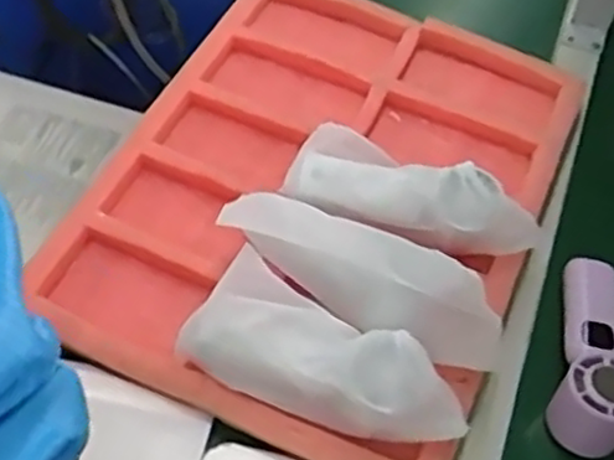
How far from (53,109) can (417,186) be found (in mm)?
665

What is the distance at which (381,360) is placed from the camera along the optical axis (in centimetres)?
52.5

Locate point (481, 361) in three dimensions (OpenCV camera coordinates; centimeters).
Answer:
(11.8, 8.9, 55.1)

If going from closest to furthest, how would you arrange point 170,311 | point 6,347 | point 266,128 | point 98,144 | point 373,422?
point 6,347 → point 373,422 → point 170,311 → point 266,128 → point 98,144

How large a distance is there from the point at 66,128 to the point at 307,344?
67.9 centimetres

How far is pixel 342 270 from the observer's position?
0.561 m

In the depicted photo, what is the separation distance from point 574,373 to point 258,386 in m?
0.217

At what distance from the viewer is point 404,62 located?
79.0 cm

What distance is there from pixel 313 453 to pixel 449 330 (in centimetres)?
12.3

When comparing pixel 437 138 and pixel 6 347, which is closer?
pixel 6 347

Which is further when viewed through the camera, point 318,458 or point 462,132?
point 462,132

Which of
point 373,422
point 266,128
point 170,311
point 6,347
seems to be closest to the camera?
point 6,347

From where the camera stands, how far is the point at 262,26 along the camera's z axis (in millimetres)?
748

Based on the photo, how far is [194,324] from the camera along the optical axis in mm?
557

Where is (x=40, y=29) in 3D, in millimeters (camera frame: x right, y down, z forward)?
(-387, -291, 1175)

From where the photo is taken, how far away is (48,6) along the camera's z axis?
1152 mm

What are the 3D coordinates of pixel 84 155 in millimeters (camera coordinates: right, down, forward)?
(-292, -98, 1065)

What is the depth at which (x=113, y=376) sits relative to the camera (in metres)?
0.564

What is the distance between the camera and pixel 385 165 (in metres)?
0.629

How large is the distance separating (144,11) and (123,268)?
0.621m

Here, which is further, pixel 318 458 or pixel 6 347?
pixel 318 458

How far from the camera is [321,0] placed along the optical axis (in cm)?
79.2

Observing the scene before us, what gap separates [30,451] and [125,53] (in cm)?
87.5
